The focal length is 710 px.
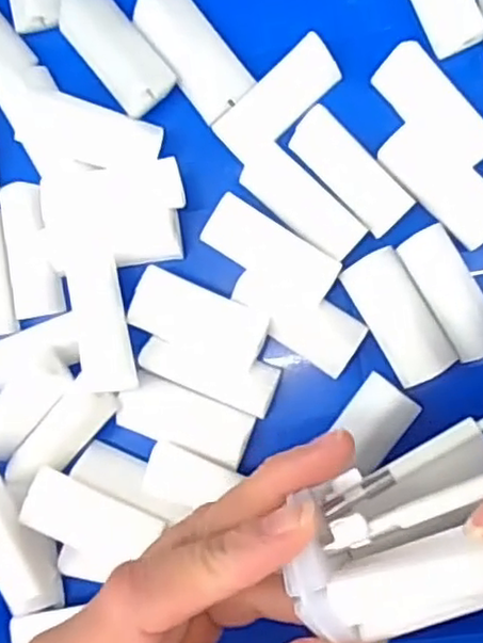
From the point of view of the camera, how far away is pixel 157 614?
0.151m

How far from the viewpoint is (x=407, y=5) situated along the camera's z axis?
0.783ft

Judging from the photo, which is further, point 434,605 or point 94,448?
point 94,448

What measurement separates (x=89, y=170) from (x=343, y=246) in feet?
0.294

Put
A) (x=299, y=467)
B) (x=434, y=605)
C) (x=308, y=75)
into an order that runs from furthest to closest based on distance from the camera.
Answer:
(x=308, y=75) → (x=299, y=467) → (x=434, y=605)

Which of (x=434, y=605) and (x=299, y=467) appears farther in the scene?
(x=299, y=467)

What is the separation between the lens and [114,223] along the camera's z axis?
0.800 feet

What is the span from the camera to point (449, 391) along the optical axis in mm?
235

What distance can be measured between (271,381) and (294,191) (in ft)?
0.215

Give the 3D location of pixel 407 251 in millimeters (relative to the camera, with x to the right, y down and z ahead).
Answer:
(56, -24, 236)

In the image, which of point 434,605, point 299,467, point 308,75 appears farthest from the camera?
point 308,75

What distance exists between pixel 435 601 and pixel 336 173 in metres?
0.144

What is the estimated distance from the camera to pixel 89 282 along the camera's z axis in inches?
9.61

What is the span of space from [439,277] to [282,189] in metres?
0.062

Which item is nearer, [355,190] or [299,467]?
[299,467]

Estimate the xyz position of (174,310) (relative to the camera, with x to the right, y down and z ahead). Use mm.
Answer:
(-22, -4, 240)

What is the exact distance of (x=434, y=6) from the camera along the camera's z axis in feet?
0.769

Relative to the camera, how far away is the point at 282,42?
244 millimetres

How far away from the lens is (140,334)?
0.796ft

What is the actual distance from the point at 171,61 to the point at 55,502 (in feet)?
0.502

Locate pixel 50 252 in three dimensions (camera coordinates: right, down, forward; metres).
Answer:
(-0.065, -0.024, 0.247)

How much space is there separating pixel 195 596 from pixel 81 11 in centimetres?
19.6

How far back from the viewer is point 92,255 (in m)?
0.245
